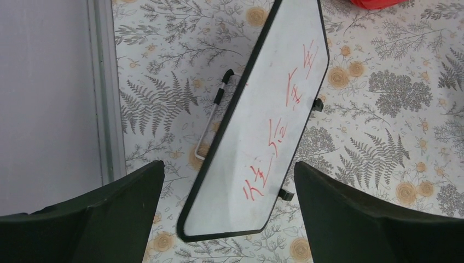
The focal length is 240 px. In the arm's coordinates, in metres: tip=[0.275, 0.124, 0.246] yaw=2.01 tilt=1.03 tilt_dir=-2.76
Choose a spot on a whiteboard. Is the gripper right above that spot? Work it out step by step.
Whiteboard: pixel (237, 184)
Going straight down, the gripper lands at: (223, 166)
Error right in the image ≈ 0.018 m
Error up in the image ≈ -0.018 m
Image right, in the arm's axes = (cos(yaw), sin(yaw)) = (cos(2.01), sin(2.01)) = (-0.425, 0.905)
Image up, in the arm's axes = (-sin(yaw), cos(yaw)) = (-0.905, -0.425)
Move = error right * image right + error up * image up = 0.018 * (-0.425, 0.905) + (-0.018) * (-0.905, -0.425) = (0.009, 0.024) m
Goal = tip + move = (0.275, 0.124) + (0.009, 0.024) = (0.284, 0.148) m
Distance to move = sqrt(0.009^2 + 0.024^2) = 0.026 m
Lined up (within 0.02 m)? 0.026 >= 0.02, so no
